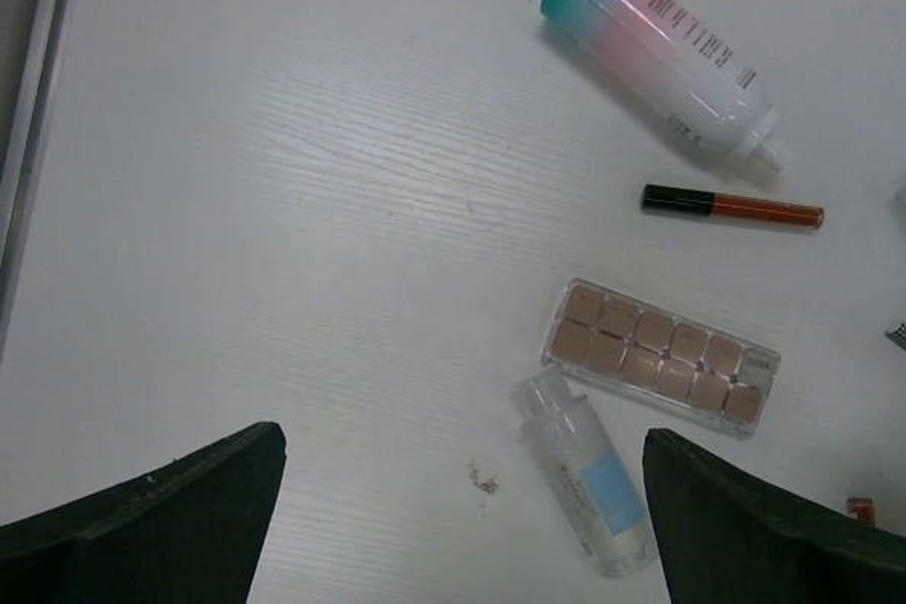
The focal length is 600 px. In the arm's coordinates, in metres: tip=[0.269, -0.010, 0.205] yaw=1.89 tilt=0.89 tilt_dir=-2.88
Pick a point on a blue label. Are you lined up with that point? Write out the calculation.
Blue label: at (612, 490)
Spot straight below the gripper: (451, 400)
Error right in the image: about 0.081 m
Error up in the image: about -0.044 m
Image right, in the arm's axes = (cos(yaw), sin(yaw)) = (cos(1.89), sin(1.89)) = (-0.314, 0.949)
Image up, in the arm's axes = (-sin(yaw), cos(yaw)) = (-0.949, -0.314)
Move = error right * image right + error up * image up = 0.081 * (-0.314, 0.949) + (-0.044) * (-0.949, -0.314) = (0.016, 0.091) m
Goal = tip + move = (0.269, -0.010) + (0.016, 0.091) = (0.285, 0.081) m
Distance to move = sqrt(0.016^2 + 0.091^2) = 0.092 m
Lined up (within 0.02 m)? 0.092 >= 0.02, so no
